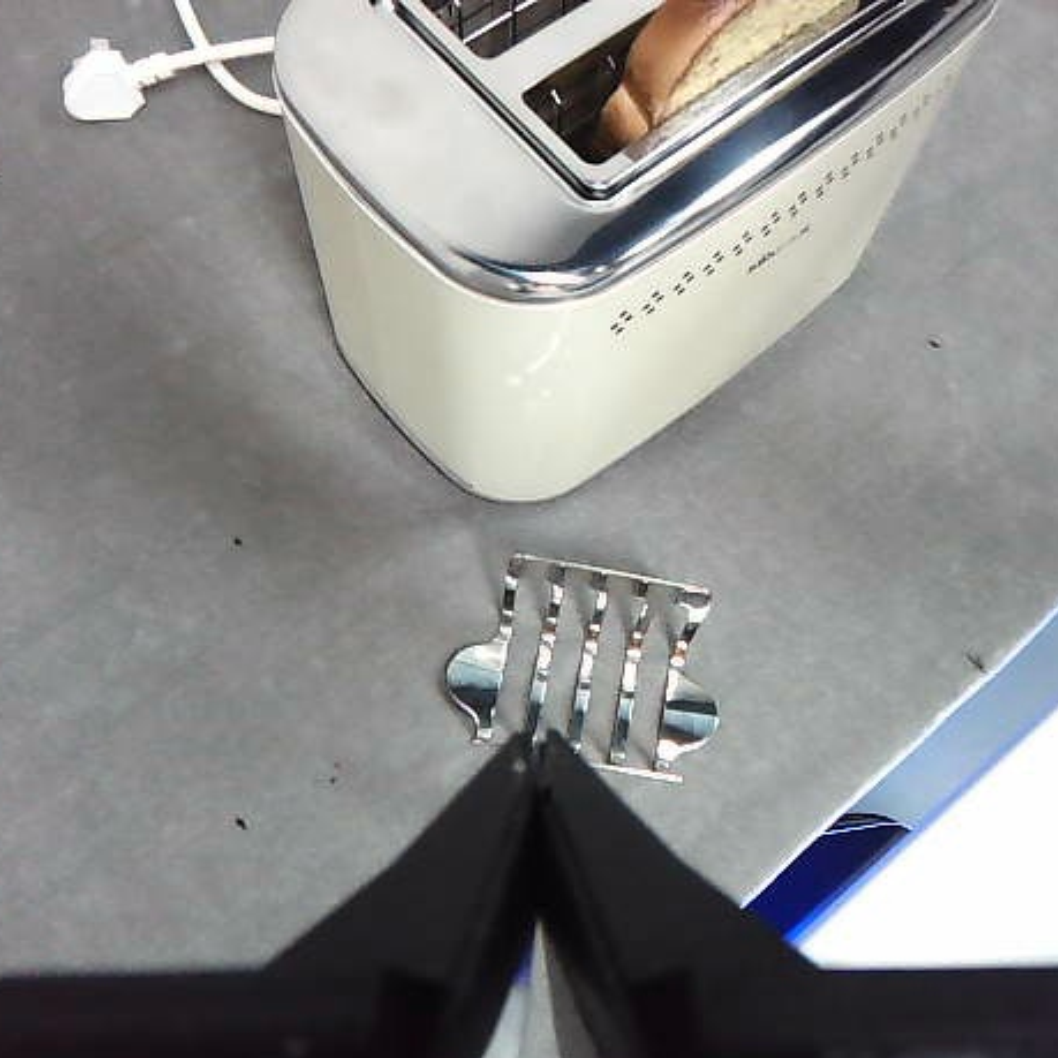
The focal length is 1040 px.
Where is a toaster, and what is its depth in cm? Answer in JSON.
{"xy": [535, 293], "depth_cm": 31.4}
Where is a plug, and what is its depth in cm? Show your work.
Location: (100, 86)
Edge pixels: (73, 116), (128, 61)
Apparent size = √((128 − 73)² + (116 − 61)²) = 78 px
True size ≈ 4.0 cm
Distance from the camera = focal length × true size / apparent size = 1040 × 4.0 / 78 = 53.3 cm
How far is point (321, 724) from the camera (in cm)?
44.0
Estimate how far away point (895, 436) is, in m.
0.50
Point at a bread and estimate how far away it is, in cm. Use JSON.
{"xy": [694, 44], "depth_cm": 32.7}
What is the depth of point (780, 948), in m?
0.08
